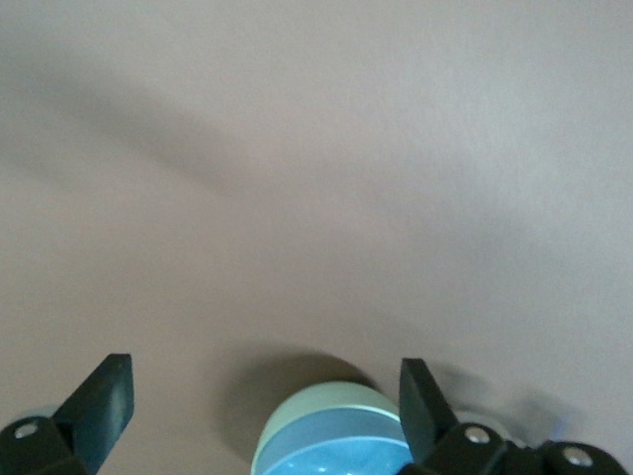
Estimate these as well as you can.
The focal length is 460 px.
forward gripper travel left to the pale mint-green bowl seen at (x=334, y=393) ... 0.169 meters
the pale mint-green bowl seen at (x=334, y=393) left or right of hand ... right
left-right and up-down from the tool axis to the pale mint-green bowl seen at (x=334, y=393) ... right: 0.039 meters and down: 0.091 meters
